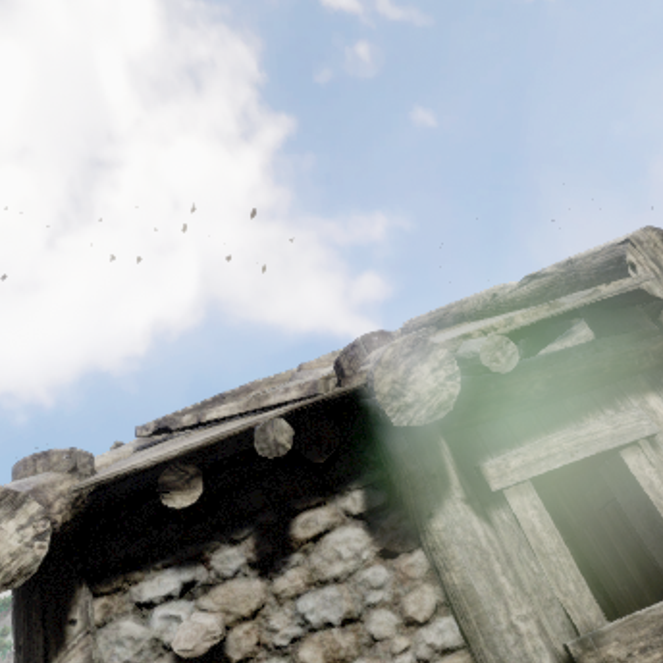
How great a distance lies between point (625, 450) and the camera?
4.46 meters

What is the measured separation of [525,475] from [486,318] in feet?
9.63

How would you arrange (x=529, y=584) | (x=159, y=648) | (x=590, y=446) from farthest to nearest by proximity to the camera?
(x=590, y=446) → (x=529, y=584) → (x=159, y=648)

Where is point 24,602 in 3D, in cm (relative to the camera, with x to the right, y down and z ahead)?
(-187, 165, 379)

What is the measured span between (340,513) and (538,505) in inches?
54.2

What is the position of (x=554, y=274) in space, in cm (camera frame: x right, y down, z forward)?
(205, -52, 564)

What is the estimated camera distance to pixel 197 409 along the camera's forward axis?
9857mm

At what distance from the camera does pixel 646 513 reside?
435cm

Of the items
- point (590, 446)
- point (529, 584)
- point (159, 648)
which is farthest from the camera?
point (590, 446)

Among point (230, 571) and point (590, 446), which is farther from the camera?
point (590, 446)

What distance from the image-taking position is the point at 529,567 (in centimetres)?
407

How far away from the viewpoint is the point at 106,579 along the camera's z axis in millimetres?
4000

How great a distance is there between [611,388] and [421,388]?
6.24 ft

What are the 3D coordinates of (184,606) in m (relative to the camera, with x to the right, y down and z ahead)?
(-0.92, 1.73, 3.89)

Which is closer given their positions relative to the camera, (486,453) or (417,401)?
(417,401)

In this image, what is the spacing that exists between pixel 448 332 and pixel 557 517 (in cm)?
259

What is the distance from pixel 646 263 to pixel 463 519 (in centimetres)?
235

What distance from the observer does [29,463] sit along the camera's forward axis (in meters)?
4.32

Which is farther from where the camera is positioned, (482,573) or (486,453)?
(486,453)

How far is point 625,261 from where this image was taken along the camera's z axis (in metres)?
4.55

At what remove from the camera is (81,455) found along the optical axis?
4507mm

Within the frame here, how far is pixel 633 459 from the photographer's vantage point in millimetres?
4417

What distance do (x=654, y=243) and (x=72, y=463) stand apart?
4557mm
